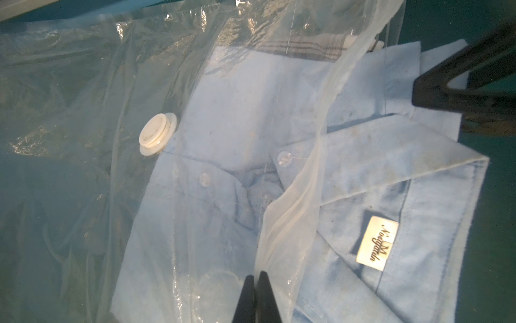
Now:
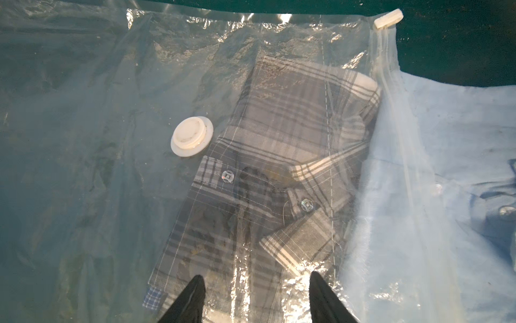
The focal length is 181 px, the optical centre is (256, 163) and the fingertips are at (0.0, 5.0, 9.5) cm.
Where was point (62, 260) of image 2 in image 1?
[73, 256]
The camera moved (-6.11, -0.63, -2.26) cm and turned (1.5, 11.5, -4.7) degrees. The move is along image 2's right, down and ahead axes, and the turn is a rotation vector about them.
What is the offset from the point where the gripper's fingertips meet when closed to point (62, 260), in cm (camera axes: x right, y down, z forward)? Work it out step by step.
In image 1: (73, 256)
Lens distortion: small
With the camera's turn undone = (73, 256) rotated by (-1.5, -11.5, 4.7) degrees = (-36, 269)
Shift in x = -36 − 62 = -98 px
Pixels from centre = -36 − 256 = -292 px
Depth = (focal length × move right − pixels from centre × move ahead) ÷ shift = (181 × (-6.11) − (-292) × (-2.26)) ÷ (-98) = (-1105.91 − 659.92) ÷ (-98) = -1765.83 ÷ (-98) = 18.0 cm
Right of the camera ≈ -19.4 cm
Down from the camera ≈ 9.1 cm
From the fingertips = (right, down, depth) − fingertips = (-19.4, 9.1, 18.0) − (0.0, 5.0, 9.5) = (-19.4, 4.1, 8.5) cm
Between the fingers? no
